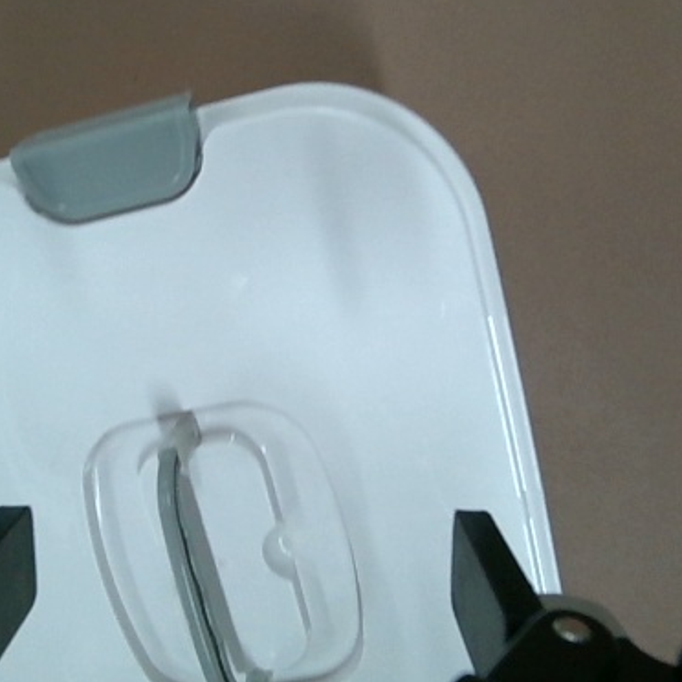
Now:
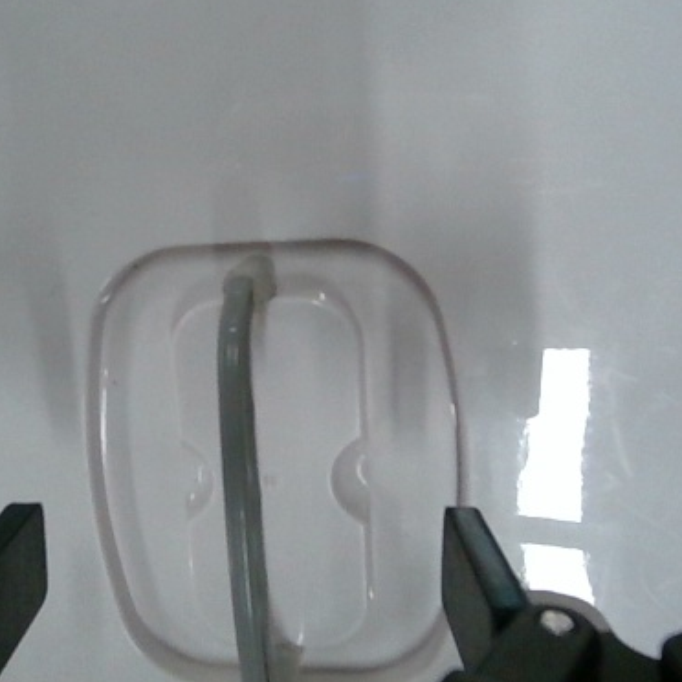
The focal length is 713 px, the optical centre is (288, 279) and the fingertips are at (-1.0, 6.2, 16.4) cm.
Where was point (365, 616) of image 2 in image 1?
[307, 643]
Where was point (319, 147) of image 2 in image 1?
[209, 347]
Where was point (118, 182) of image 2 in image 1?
[82, 388]
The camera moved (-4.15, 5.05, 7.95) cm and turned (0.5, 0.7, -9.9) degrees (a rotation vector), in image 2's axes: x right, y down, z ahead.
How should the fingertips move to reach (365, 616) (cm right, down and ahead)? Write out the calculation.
Same point in image 1: (307, 643)
Lens distortion: small
Corrected for the turn = (307, 643) rotated by (-0.5, -0.7, 9.9) degrees = (235, 648)
Disparity in x = 235 - 365 = -130 px
Pixels from centre = 235 - 288 = -53 px
Depth = (focal length * move right - pixels from centre * move ahead) / disparity = (713 * (-4.15) - (-53) * 7.95) / (-130) = (-2958.95 - (-421.35)) / (-130) = -2537.6 / (-130) = 19.5 cm
Right of the camera = (x - centre x) * depth / focal length = (365 - 288) * 19.5 / 713 = 2.1 cm
Down from the camera = (y - centre y) * depth / focal length = (616 - 279) * 19.5 / 713 = 9.2 cm
Offset = (right, down, depth) - fingertips = (2.1, 9.2, 19.5) - (-1.0, 6.2, 16.4) = (3.1, 3.0, 3.1) cm
Would the fingertips close on that exact spot? no
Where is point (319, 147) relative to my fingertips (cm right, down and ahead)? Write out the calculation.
Same point in image 1: (209, 347)
Lens distortion: small
Corrected for the turn = (209, 347) rotated by (-0.5, -0.7, 9.9) degrees = (189, 338)
Disparity in y = 338 - 147 = 191 px
Pixels from centre = 338 - 279 = 59 px
Depth = (focal length * move down - pixels from centre * move ahead) / disparity = (713 * 5.05 - 59 * 7.95) / 191 = (3600.65 - 469.05) / 191 = 3131.6 / 191 = 16.4 cm
Right of the camera = (x - centre x) * depth / focal length = (319 - 288) * 16.4 / 713 = 0.7 cm
Down from the camera = (y - centre y) * depth / focal length = (147 - 279) * 16.4 / 713 = -3.0 cm
Offset = (right, down, depth) - fingertips = (0.7, -3.0, 16.4) - (-1.0, 6.2, 16.4) = (1.7, -9.2, 0.0) cm
Would the fingertips close on that exact spot? no
